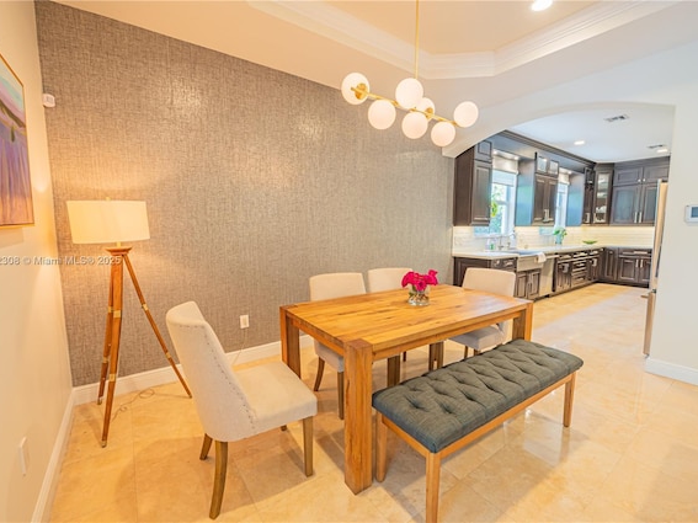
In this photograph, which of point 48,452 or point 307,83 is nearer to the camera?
point 48,452

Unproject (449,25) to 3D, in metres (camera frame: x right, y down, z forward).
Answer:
(0.80, -1.87, 2.54)

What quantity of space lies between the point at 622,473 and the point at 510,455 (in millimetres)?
539

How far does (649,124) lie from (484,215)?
261 centimetres

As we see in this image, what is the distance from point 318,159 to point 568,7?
7.38 feet

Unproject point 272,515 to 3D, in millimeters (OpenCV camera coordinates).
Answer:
(-342, 1143, 1462)

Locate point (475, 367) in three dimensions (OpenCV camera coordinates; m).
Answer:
(0.72, 0.60, 1.81)

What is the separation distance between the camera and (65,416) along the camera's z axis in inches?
79.7

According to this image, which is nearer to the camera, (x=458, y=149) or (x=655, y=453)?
(x=655, y=453)

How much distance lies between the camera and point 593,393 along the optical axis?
2431 millimetres

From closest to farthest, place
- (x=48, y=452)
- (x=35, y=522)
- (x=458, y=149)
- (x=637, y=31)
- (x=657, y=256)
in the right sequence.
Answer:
(x=35, y=522), (x=48, y=452), (x=637, y=31), (x=657, y=256), (x=458, y=149)

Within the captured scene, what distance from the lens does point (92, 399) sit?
2.39m

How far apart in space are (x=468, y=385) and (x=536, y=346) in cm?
78

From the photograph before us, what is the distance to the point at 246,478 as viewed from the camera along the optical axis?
1.68m

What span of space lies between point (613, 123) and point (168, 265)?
5.86 m

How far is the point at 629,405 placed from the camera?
226cm

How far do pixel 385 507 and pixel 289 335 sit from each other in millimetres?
1037

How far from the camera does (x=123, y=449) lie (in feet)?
6.24

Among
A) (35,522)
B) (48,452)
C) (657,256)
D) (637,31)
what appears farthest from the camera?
(657,256)

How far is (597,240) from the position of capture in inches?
294

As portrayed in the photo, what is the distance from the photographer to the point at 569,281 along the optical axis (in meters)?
5.85

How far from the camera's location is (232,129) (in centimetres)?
273

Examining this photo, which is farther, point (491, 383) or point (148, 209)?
point (148, 209)
